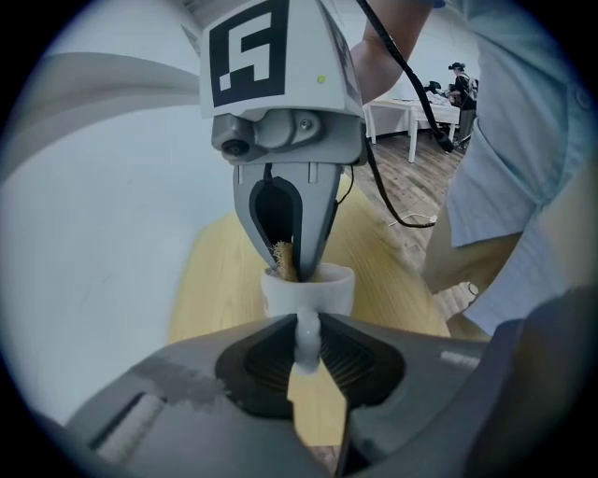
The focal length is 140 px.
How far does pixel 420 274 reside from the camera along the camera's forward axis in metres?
0.176

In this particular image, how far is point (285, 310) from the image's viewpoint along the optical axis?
0.400ft

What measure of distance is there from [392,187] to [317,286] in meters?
1.842

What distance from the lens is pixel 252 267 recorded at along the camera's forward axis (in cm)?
30.1

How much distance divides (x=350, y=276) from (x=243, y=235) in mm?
335

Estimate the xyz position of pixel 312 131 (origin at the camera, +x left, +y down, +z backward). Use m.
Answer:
(-0.006, -0.066, -0.071)

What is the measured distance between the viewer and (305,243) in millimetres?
113

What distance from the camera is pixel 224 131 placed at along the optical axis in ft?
0.227

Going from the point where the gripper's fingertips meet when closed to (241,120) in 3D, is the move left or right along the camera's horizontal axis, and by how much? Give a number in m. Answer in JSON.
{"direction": "left", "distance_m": 0.046}

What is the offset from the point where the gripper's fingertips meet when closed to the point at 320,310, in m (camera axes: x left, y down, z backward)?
(-0.008, 0.009, -0.009)

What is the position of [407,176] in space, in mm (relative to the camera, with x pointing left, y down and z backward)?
(-1373, -842, -1477)

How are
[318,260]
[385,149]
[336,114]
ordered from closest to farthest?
[336,114] < [318,260] < [385,149]

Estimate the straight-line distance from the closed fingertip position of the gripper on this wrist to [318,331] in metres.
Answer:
0.024

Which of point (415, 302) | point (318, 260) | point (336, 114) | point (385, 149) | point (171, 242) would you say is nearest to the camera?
point (336, 114)

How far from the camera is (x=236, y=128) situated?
0.069 m

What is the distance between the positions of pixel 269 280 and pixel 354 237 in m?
0.187

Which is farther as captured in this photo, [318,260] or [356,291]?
[356,291]

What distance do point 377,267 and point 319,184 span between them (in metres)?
0.179

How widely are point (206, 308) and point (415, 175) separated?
7.679ft

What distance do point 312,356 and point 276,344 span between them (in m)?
0.040

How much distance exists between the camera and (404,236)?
3.489ft

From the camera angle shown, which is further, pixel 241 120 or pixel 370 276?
pixel 370 276

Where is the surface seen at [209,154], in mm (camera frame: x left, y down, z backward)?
(486, -461, -594)

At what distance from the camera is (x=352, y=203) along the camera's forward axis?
0.306 metres

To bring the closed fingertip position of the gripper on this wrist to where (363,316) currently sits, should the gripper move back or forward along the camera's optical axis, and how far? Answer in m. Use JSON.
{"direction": "forward", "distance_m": 0.065}

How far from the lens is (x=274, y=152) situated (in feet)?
0.288

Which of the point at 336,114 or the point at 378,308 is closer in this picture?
the point at 336,114
